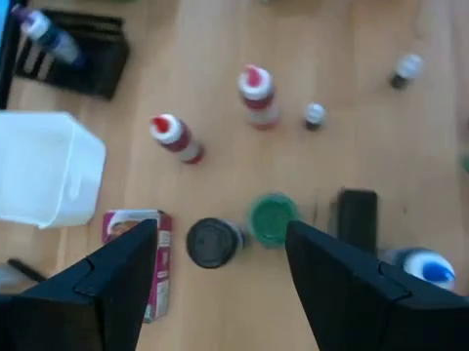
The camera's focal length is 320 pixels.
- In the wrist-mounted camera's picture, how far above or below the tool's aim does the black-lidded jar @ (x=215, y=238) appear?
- Down: 0.087 m.
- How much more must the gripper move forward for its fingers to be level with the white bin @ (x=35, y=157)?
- 0.361 m.
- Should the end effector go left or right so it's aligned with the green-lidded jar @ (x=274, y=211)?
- Right.
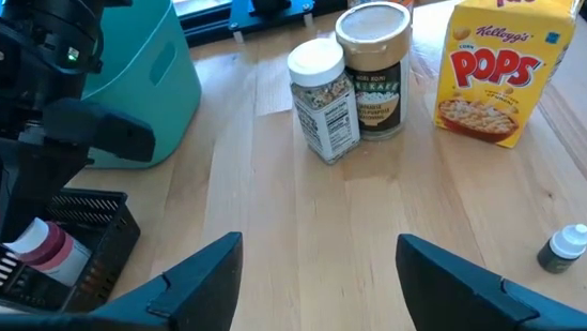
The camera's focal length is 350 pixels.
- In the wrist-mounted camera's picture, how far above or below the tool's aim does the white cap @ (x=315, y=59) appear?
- Up: 0.057 m.
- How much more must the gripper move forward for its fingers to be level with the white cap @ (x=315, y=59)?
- 0.192 m.
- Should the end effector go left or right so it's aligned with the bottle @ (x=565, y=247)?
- Right.
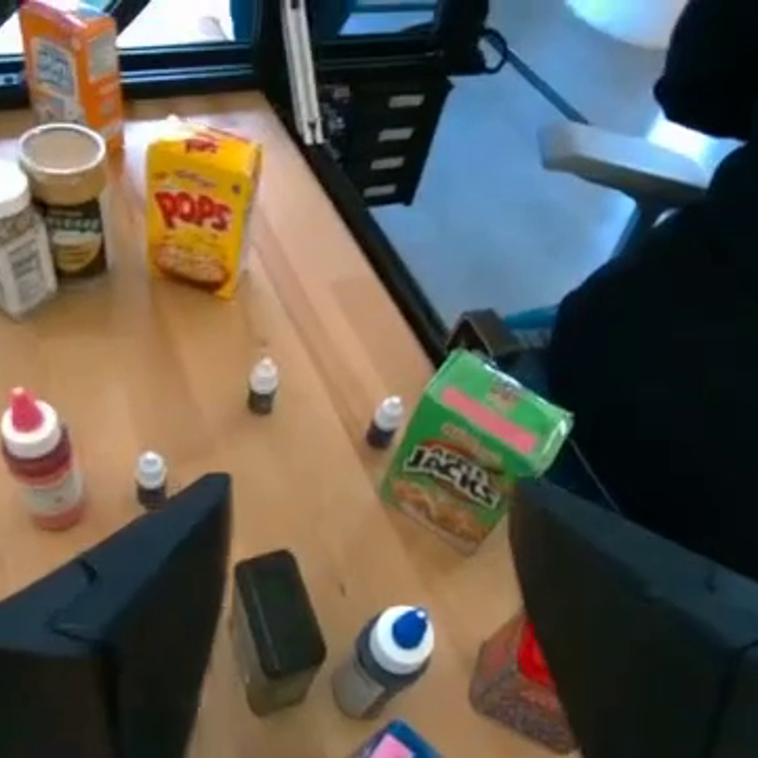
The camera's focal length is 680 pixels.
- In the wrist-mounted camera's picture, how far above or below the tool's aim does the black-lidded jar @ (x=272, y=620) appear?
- Down: 0.156 m.
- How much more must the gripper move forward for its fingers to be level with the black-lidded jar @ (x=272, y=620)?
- 0.165 m.
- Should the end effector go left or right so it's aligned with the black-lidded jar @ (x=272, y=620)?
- Left.
